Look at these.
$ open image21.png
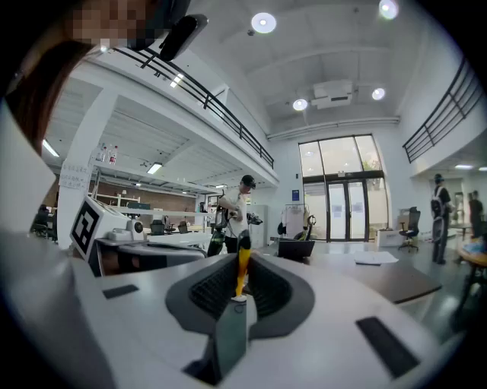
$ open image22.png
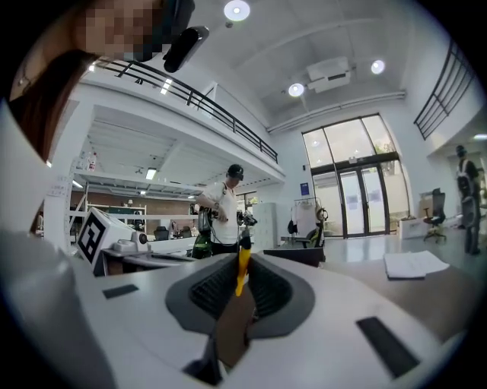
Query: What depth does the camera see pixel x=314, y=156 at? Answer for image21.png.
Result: The scene depth at pixel x=314, y=156 is 4.19 m.
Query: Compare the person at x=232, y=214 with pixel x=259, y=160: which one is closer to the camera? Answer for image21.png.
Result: Of the person at x=232, y=214 and pixel x=259, y=160, the shallower in depth is the person at x=232, y=214.
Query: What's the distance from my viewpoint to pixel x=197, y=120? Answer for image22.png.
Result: In camera coordinates, pixel x=197, y=120 has a depth of 1.58 m.
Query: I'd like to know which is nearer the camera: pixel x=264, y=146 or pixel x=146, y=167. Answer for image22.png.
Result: Comparing how far pixel x=264, y=146 and pixel x=146, y=167 are from the camera, the nearer is pixel x=146, y=167.
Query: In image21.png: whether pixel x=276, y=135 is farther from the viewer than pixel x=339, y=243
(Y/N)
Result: Y
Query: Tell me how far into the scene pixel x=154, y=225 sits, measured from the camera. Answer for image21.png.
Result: Looking through the camera, pixel x=154, y=225 is about 2.92 m away.
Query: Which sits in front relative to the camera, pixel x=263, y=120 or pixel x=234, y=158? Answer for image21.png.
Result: Out of pixel x=263, y=120 and pixel x=234, y=158, closest to the camera is pixel x=234, y=158.
